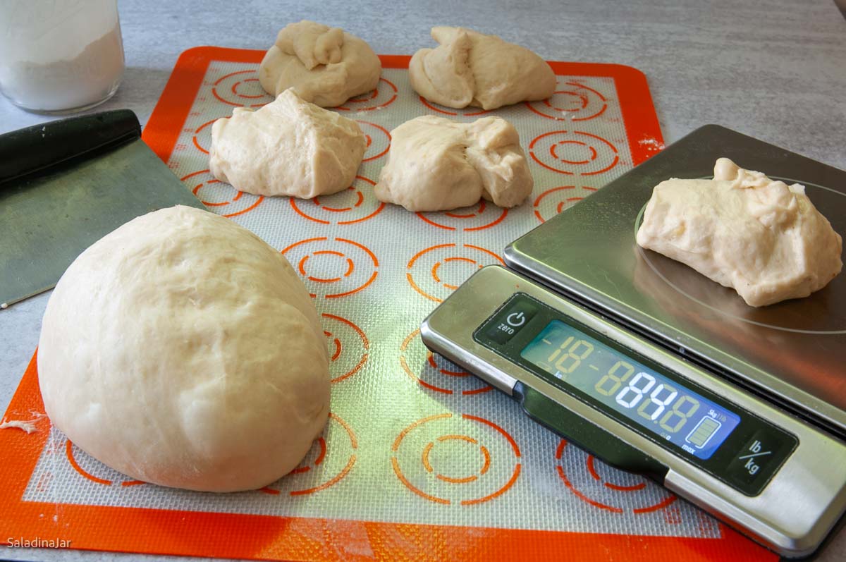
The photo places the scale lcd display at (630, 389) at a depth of 41.5 cm.
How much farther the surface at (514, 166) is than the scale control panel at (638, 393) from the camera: 13.7 cm.
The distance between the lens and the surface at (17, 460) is 42.6 cm.
